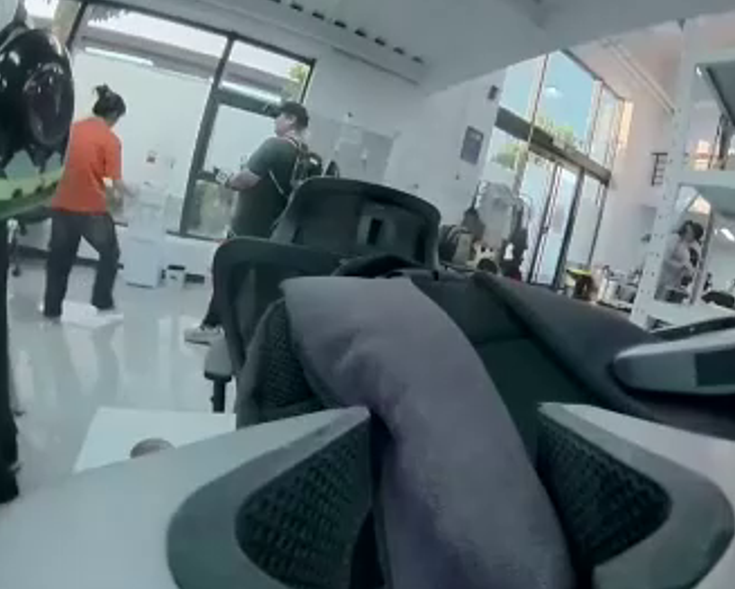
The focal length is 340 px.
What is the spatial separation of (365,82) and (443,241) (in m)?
2.118

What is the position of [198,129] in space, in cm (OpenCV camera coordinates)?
(-189.5, -170.3, 340.2)

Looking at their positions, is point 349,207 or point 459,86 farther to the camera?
point 459,86

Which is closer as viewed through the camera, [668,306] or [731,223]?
[668,306]

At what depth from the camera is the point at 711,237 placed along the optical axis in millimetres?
989

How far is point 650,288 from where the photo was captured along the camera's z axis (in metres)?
0.824

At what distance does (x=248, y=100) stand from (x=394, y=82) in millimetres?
1707

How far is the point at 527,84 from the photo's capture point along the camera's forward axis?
4.394m

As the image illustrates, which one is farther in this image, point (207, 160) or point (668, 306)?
point (207, 160)

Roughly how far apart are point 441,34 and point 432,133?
4.395 ft

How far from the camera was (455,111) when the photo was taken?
3.965 m

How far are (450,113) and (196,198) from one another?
3249mm

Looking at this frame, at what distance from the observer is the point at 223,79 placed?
129.36 inches

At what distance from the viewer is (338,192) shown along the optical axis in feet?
2.034

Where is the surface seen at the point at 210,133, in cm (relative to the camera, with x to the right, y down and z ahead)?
(-177.9, -167.3, 345.4)

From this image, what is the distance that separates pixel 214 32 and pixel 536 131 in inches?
186.90

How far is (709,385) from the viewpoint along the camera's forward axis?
118 millimetres

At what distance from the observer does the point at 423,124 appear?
3.904m

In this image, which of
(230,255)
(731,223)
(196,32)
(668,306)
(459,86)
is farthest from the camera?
(459,86)

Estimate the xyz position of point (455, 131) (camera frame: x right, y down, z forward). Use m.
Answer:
(1.093, -2.159, 4.056)

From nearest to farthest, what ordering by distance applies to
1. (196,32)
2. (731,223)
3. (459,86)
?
1. (731,223)
2. (196,32)
3. (459,86)

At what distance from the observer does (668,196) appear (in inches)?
29.48

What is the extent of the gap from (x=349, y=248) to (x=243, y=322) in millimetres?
235
